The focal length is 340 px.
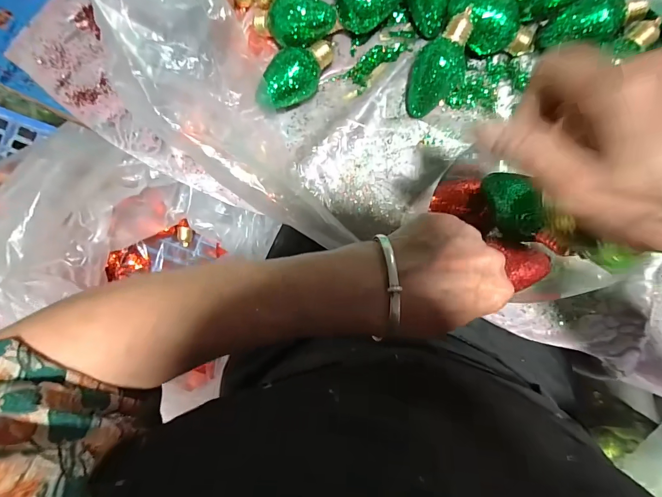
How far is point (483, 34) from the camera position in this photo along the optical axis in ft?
1.160

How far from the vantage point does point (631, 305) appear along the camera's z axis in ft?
1.119

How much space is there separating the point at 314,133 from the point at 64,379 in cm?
31.5

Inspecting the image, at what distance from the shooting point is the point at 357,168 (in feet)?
1.258

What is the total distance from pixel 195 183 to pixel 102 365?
0.271 m

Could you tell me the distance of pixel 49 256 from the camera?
52.3 cm

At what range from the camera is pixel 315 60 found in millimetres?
359

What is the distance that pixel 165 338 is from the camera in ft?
0.600

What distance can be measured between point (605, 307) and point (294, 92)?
1.302 ft

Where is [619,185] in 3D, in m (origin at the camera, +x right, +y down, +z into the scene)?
(0.112, -0.024, 0.133)

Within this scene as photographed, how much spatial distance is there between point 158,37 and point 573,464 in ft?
1.344

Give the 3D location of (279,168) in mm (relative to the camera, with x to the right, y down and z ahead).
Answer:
(-57, -90, 385)

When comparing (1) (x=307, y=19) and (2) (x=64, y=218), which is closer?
(1) (x=307, y=19)

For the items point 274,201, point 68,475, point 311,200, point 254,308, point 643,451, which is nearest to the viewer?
point 68,475

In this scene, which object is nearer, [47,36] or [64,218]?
[47,36]

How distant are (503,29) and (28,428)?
18.88 inches

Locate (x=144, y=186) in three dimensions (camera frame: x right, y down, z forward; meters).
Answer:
(-0.301, -0.100, 0.553)

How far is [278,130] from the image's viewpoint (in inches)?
15.35

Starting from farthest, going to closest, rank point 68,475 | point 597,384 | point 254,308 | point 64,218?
1. point 597,384
2. point 64,218
3. point 254,308
4. point 68,475

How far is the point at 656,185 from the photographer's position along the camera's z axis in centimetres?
12.7

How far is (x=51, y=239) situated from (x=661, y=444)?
0.885 meters

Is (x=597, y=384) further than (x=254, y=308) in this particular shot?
Yes

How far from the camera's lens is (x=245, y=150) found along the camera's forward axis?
36.4 centimetres
